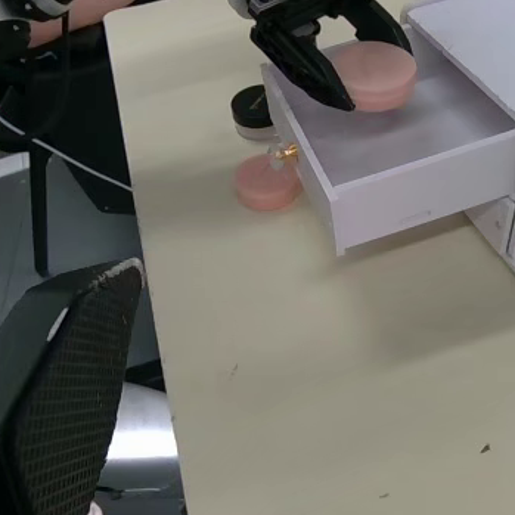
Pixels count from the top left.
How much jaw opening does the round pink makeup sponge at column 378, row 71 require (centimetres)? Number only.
4.5
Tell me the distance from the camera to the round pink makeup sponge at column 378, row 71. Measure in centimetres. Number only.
35.4
